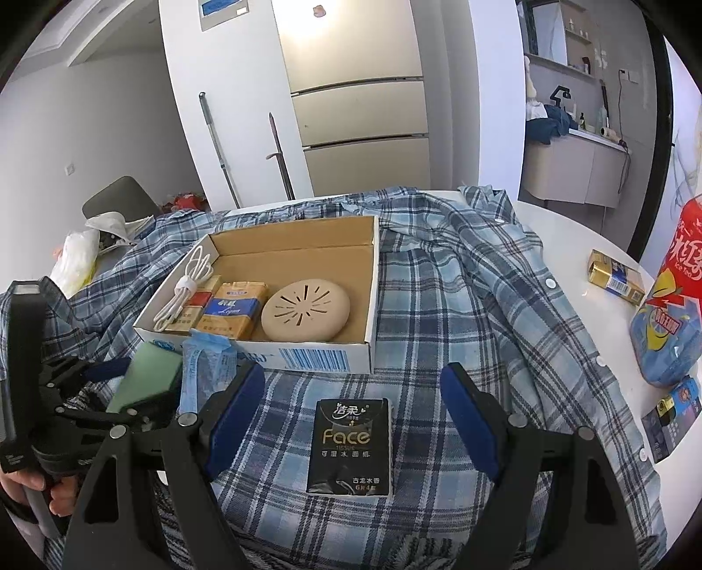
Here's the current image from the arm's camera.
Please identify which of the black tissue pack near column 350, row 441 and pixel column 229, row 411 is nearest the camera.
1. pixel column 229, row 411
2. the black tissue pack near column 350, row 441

1

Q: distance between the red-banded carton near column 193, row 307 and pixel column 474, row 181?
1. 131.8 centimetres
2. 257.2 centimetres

1

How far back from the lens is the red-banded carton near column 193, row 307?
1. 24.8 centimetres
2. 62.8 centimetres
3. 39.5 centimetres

1

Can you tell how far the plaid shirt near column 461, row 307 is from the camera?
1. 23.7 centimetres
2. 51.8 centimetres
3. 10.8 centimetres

1

